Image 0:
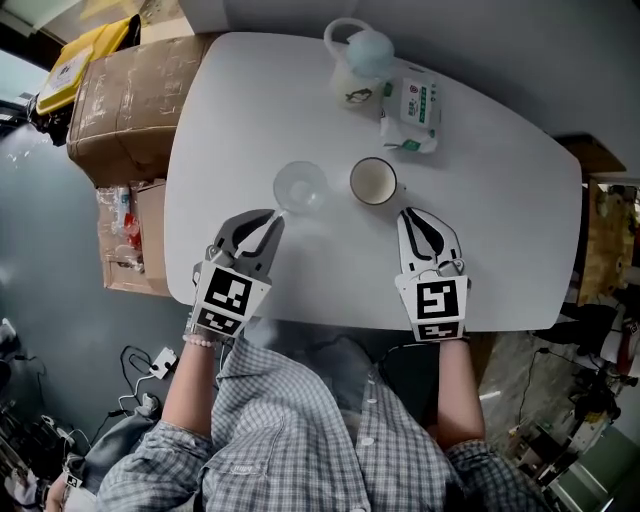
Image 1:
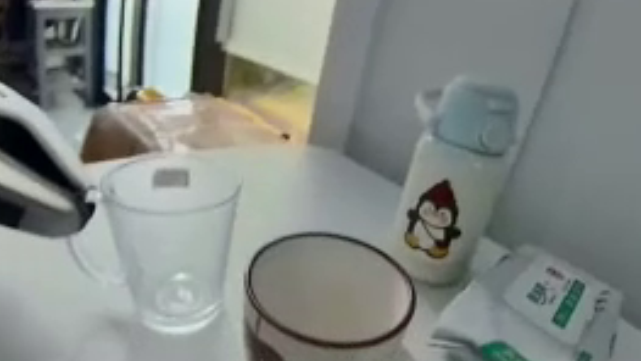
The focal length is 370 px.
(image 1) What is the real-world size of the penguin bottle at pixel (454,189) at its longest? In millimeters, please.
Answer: close to 182mm
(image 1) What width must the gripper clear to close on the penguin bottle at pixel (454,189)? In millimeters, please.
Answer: 77mm, roughly.
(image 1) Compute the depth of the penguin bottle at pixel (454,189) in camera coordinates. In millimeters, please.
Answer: 290mm.
